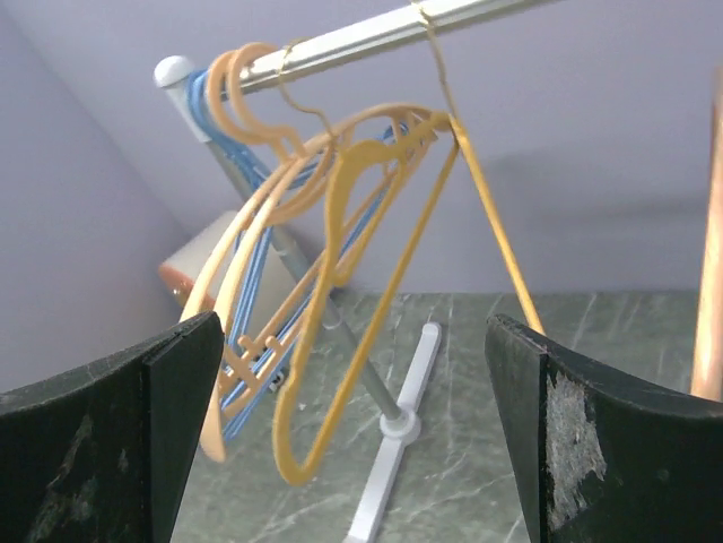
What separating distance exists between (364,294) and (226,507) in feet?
1.484

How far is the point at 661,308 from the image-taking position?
0.664m

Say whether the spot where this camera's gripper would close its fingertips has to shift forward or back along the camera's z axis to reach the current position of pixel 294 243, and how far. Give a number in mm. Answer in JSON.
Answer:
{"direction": "forward", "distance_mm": 300}

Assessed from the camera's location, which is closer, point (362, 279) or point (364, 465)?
point (364, 465)

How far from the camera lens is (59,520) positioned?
0.074m

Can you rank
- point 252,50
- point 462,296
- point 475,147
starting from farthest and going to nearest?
1. point 462,296
2. point 475,147
3. point 252,50

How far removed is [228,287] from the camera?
0.949 ft

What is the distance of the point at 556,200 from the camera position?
0.648m

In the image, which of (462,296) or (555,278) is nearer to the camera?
(555,278)

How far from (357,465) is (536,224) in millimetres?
455

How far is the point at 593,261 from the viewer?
2.295ft

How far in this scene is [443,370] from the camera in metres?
0.724

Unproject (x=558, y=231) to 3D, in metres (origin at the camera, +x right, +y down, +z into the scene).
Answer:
(0.291, -0.057, 0.684)

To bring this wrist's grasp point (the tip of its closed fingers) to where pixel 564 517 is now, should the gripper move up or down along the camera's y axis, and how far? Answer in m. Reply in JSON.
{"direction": "down", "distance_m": 0.034}

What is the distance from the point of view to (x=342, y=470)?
0.659 metres

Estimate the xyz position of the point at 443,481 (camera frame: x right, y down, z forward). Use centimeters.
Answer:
(9.9, 28.6, 59.4)

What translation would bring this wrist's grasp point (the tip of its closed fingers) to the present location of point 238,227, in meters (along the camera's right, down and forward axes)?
(-0.090, -0.046, 0.167)

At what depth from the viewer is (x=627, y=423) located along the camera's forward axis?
0.067 m

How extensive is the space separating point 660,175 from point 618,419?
623 mm

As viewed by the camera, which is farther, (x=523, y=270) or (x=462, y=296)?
(x=462, y=296)

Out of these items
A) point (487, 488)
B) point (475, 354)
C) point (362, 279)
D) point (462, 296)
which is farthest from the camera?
point (362, 279)

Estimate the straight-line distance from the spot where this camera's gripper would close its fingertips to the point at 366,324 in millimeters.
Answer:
720

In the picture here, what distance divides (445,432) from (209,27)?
681 mm

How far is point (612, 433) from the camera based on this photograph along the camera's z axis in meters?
0.071

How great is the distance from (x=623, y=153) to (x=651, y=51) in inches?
5.06

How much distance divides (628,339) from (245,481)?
0.626 m

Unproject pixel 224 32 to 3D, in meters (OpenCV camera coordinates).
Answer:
(-0.211, -0.341, 0.637)
